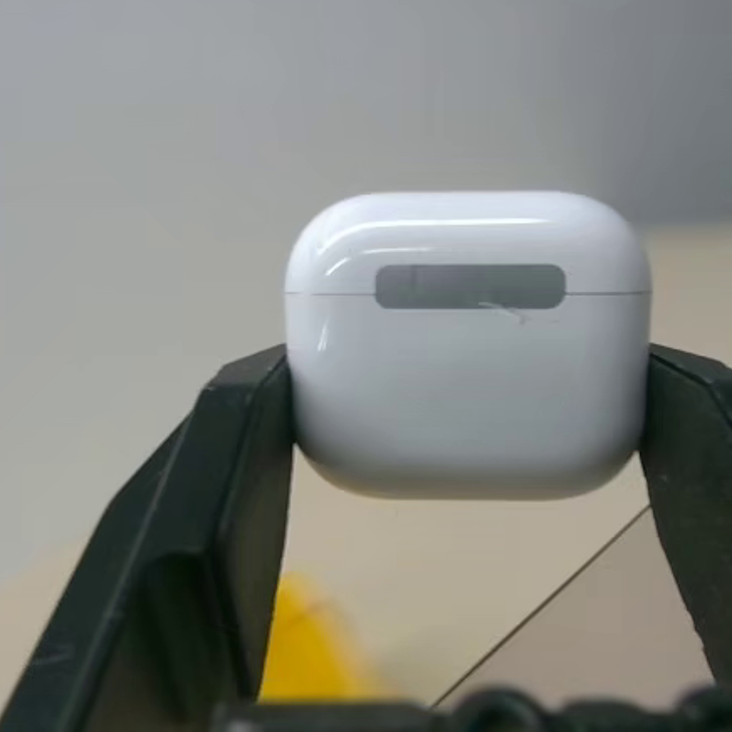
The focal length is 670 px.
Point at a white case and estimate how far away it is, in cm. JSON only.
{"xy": [467, 328], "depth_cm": 8.4}
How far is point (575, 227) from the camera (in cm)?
8.3
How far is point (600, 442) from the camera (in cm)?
8.4
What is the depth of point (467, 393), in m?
0.08
